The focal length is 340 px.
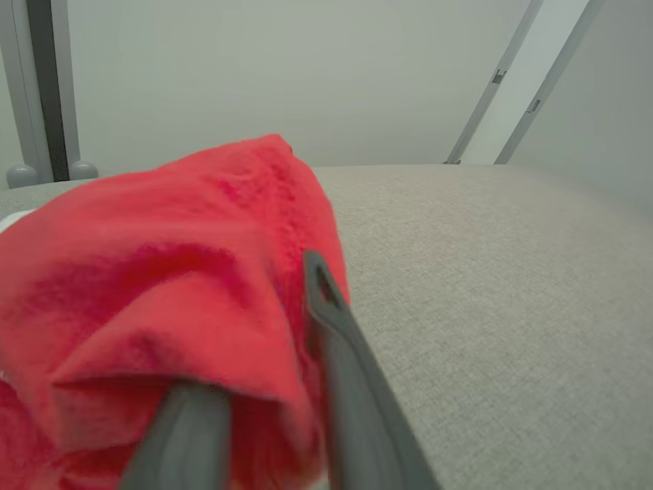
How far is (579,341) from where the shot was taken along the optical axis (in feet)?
0.804

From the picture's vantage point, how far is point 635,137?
2.363 ft

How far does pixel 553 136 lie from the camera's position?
2.730ft

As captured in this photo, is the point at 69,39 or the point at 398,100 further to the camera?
the point at 398,100

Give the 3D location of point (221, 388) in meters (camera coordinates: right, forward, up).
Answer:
(-0.021, 0.063, -0.028)

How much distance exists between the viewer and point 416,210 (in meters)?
0.342

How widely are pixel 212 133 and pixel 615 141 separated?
0.820 metres

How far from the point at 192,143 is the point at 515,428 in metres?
0.584

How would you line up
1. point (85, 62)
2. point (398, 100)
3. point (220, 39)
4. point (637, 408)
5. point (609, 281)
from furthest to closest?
1. point (398, 100)
2. point (220, 39)
3. point (85, 62)
4. point (609, 281)
5. point (637, 408)

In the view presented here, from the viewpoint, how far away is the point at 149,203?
0.100m

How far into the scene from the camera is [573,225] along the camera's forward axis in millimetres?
434

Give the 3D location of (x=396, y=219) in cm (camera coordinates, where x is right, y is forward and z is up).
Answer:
(6.3, 31.6, 2.3)

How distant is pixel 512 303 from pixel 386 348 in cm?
12.2

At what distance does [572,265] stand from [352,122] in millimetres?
559

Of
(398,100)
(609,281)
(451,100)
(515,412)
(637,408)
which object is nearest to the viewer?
(515,412)

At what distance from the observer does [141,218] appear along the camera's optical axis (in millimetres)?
95

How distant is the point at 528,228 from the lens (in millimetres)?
385

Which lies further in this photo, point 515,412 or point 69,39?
point 69,39

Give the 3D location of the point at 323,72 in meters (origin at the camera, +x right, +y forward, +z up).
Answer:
(-0.007, 0.648, 0.335)

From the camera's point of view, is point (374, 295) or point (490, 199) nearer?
point (374, 295)

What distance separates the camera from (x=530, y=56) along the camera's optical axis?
2.726 feet

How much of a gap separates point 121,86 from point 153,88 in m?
0.046

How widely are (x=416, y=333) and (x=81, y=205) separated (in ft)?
0.593
